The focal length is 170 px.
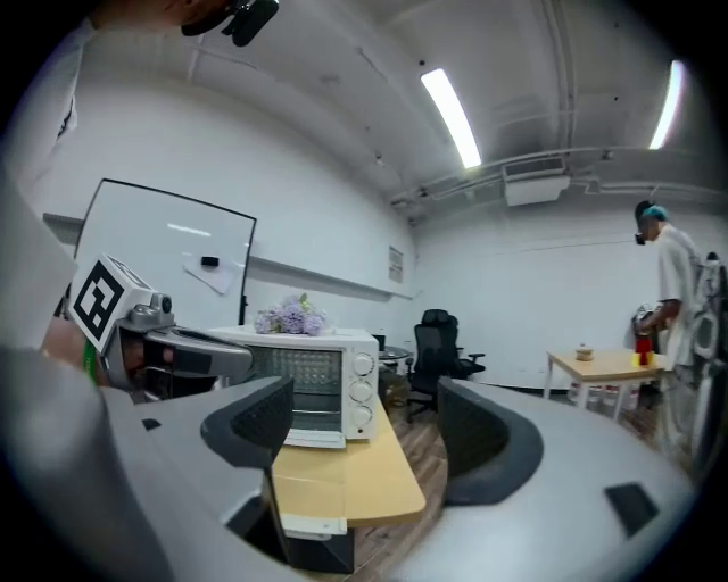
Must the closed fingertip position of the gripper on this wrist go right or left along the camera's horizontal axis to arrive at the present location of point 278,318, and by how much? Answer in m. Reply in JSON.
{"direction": "left", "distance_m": 0.183}

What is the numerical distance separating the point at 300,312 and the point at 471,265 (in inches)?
114.02

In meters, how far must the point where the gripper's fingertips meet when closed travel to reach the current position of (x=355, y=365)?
0.262

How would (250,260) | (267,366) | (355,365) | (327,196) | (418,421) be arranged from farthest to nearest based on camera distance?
(327,196)
(418,421)
(250,260)
(267,366)
(355,365)

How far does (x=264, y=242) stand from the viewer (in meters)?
1.273

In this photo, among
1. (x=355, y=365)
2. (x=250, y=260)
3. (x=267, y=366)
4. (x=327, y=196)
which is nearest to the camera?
(x=355, y=365)

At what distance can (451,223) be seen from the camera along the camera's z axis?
2.771m

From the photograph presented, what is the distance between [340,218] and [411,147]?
4.405ft

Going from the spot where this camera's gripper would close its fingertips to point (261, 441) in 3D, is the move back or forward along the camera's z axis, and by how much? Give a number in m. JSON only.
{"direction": "back", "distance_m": 0.055}

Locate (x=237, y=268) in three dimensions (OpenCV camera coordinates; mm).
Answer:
(-825, -177, 988)

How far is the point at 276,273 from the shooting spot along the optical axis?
4.871 feet

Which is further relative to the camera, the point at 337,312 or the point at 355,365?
the point at 337,312

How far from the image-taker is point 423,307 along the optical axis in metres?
3.013

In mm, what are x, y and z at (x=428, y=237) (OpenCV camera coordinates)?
(1261, -1117, 3069)

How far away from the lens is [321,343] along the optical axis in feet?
1.172

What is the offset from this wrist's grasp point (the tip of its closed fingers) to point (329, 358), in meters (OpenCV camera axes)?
(-0.106, 0.165, 0.463)

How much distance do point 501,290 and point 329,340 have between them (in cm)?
278.7

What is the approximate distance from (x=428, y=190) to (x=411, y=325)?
237.7 cm

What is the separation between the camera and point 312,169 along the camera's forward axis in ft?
5.314

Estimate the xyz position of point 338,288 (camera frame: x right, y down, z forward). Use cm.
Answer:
(-27.8, -8.6, 200.3)

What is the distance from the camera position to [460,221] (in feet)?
8.706

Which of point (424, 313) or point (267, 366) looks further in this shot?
point (424, 313)

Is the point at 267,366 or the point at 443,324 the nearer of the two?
the point at 267,366

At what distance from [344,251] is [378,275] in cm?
65.3

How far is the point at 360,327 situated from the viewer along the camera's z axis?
86.87 inches

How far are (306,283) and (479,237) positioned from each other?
271.6 centimetres

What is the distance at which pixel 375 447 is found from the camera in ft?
1.103
